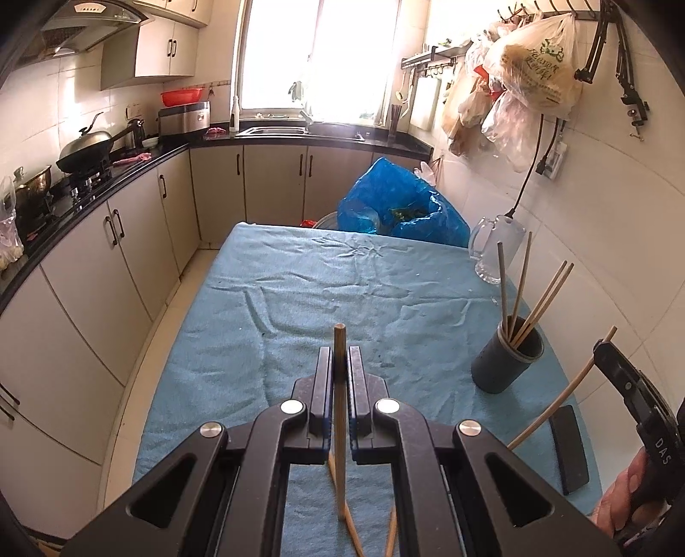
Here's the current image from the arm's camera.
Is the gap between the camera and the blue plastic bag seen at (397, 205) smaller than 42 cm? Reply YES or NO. NO.
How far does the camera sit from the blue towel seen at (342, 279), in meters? Approximately 0.499 m.
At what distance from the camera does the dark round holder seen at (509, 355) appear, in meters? Approximately 0.288 m.
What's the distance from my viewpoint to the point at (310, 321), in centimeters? Approximately 41.1 cm.
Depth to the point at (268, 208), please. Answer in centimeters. Approximately 154.3 cm.
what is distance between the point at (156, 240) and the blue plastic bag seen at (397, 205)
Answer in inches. Approximately 45.6 in.
